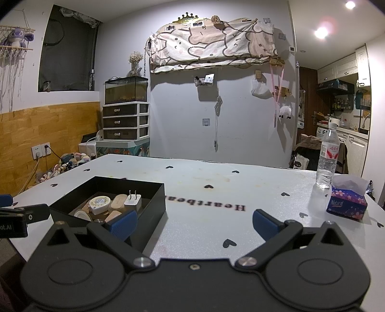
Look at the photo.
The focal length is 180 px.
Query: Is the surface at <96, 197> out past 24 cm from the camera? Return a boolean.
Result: true
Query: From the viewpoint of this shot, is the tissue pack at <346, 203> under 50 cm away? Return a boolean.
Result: true
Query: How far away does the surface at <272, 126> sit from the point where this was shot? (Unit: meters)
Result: 1.141 m
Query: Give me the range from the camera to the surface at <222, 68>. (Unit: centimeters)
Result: 110.2 cm
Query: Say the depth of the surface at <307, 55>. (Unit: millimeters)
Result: 1885 mm
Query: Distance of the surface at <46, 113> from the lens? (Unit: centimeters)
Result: 87.0 cm
